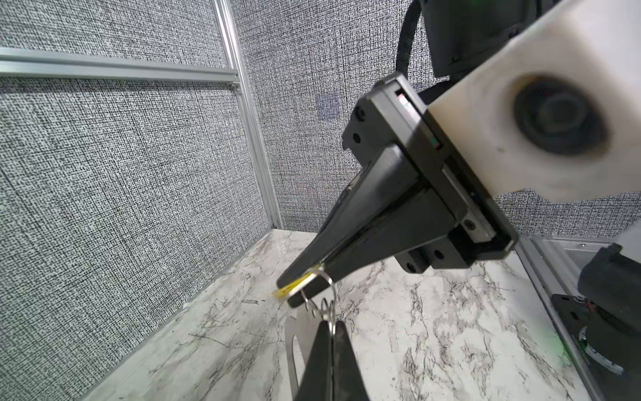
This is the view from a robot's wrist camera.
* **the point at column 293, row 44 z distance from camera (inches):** 23.5
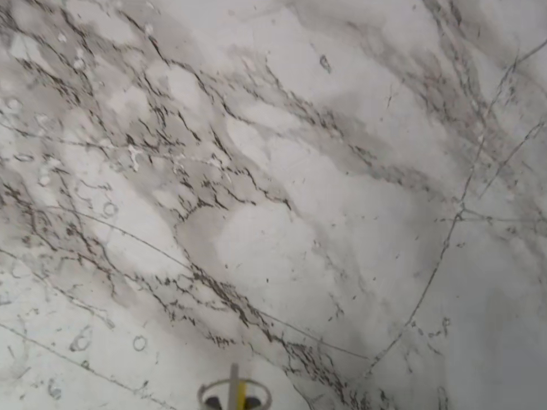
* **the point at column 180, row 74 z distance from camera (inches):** 6.9
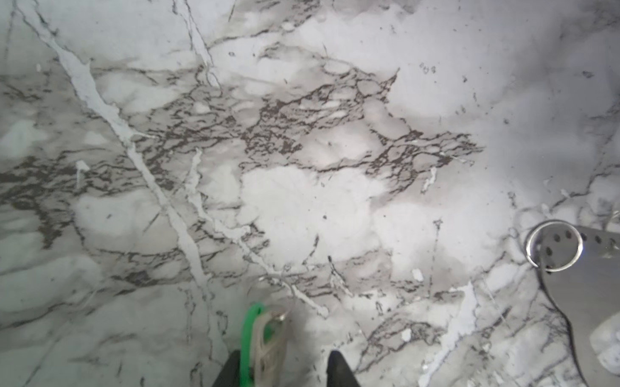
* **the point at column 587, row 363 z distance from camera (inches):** 5.6
